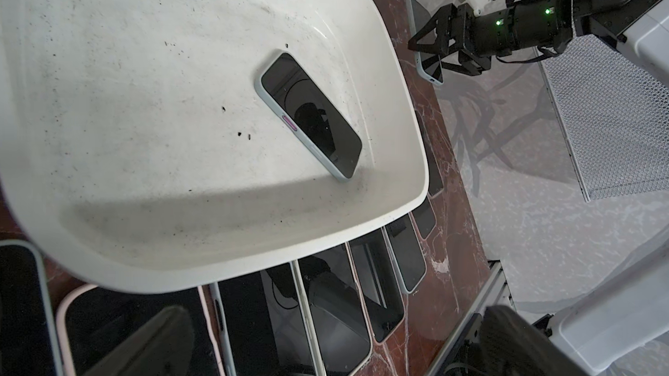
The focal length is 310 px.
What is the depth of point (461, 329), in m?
0.492
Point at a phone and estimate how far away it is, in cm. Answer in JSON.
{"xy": [287, 89], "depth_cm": 32.8}
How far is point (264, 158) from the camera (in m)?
0.291
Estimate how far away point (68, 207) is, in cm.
17.3
